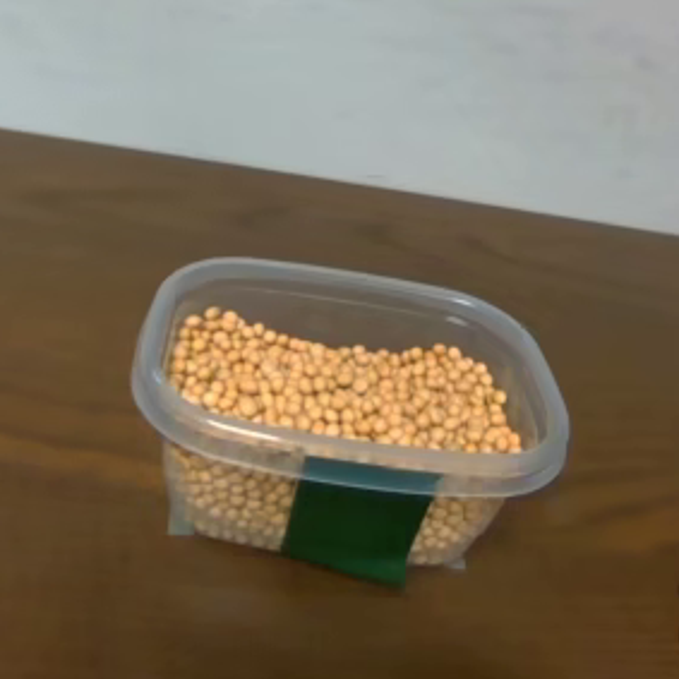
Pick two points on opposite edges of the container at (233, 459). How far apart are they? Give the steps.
Real size ≈ 15.3 cm
Opposite edges: (133, 389), (566, 440)
Size in pixels = √((566 − 133)² + (440 − 389)²) = 436 px
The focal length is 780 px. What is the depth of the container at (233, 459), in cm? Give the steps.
Depth = focal length × real size ÷ size in pixels = 780 × 15.3 ÷ 436 = 27.4 cm
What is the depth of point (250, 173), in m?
0.61
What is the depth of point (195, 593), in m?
0.28
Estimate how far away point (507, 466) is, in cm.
26.1
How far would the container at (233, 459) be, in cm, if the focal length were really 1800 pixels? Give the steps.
Depth = focal length × real size ÷ size in pixels = 1800 × 15.3 ÷ 436 = 63.2 cm
